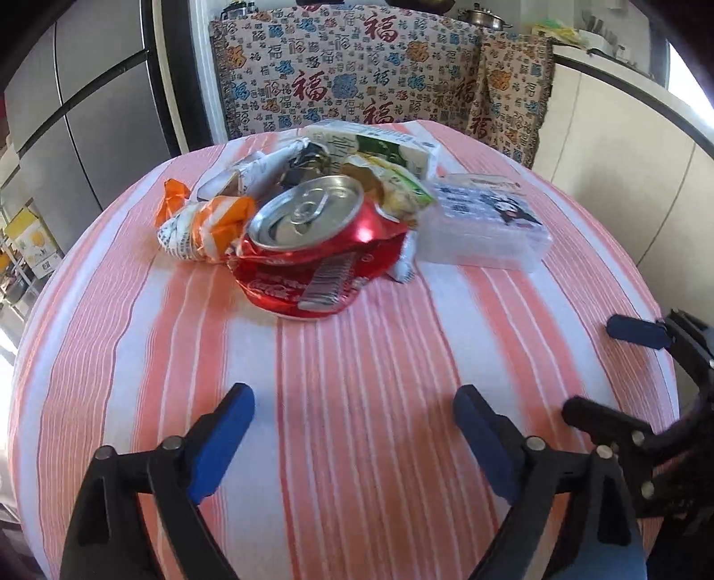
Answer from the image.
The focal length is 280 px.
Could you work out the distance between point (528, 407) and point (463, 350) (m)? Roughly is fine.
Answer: about 0.05 m
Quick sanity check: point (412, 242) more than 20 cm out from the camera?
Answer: no
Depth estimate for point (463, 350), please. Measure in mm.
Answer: about 126 mm
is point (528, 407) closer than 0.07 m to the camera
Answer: no
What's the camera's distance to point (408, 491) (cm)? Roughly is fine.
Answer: about 9 cm
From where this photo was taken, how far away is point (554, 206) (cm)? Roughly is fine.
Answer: about 22 cm
